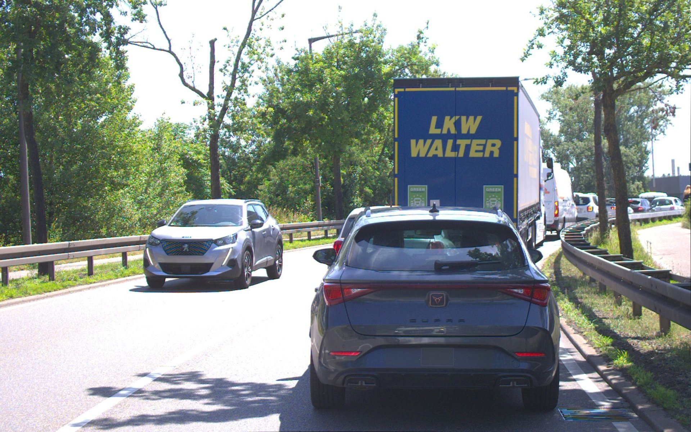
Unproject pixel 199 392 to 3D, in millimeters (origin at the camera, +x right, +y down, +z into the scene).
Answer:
(-1126, 1408, 9690)

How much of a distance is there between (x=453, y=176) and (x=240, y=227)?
5316mm

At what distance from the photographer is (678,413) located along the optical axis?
817 cm

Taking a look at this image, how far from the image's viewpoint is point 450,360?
771 cm

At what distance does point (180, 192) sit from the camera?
46.2 meters

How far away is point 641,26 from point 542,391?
14212mm

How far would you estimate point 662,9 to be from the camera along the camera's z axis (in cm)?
1985

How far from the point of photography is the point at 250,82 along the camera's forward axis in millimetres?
34978

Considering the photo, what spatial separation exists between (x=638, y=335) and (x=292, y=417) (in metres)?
5.04

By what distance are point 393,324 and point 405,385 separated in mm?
383

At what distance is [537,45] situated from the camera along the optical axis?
21.1 m

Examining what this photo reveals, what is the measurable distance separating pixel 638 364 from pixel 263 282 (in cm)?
1207

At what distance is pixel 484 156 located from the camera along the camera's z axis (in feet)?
82.2

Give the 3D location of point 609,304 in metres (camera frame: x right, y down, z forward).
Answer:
(3.48, 1.20, 16.11)

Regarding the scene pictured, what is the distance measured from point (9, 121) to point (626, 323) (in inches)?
992

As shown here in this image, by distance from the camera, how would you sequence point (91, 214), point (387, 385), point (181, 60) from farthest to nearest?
point (91, 214) → point (181, 60) → point (387, 385)

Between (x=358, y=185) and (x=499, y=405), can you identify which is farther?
(x=358, y=185)

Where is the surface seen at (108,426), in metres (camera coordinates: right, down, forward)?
(-1.57, 1.42, 8.23)

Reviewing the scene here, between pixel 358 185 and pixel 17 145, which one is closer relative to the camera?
pixel 17 145

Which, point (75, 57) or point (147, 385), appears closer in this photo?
point (147, 385)

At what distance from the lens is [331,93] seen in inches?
1754

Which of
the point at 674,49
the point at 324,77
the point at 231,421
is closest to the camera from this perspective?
the point at 231,421

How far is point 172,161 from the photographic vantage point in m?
45.0
